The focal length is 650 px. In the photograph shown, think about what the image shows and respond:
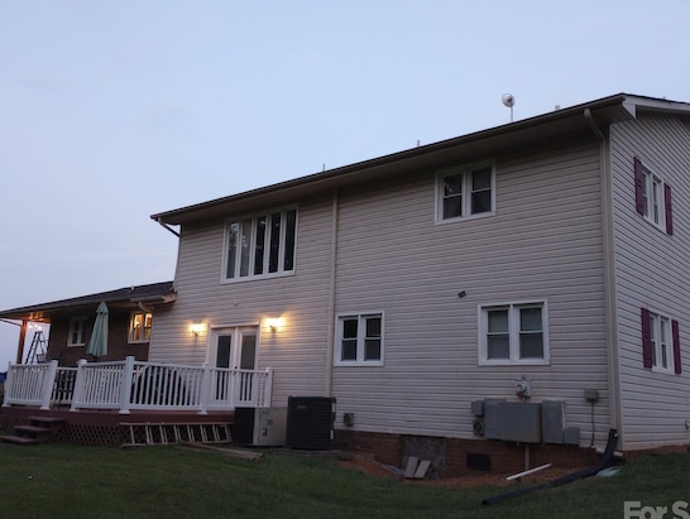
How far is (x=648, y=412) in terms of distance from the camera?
10.8 metres

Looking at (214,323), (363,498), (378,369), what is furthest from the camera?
(214,323)

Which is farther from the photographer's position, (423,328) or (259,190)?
(259,190)

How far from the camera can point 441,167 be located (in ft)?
41.9

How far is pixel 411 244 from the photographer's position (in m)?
12.9

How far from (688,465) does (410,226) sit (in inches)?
251

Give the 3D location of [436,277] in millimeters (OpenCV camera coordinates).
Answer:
(1737, 336, 12350)

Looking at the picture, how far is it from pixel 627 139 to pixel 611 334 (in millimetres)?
3754

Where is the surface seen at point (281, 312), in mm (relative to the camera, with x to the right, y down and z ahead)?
(-1446, 1204, 14773)

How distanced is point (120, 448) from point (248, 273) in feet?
18.1

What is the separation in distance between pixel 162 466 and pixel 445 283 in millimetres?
5868

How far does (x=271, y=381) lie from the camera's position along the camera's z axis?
1459 cm

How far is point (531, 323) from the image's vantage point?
433 inches

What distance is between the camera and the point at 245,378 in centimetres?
1443

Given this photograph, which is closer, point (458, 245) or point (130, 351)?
point (458, 245)

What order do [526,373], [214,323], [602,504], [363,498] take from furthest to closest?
[214,323], [526,373], [363,498], [602,504]

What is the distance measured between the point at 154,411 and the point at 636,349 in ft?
28.8

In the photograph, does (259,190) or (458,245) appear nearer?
(458,245)

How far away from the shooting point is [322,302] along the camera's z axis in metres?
14.1

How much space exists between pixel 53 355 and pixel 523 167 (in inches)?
680

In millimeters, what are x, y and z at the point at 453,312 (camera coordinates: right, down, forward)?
(1984, 975, 11946)

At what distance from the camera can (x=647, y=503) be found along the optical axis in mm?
6599

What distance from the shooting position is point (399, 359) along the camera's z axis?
12.5 m
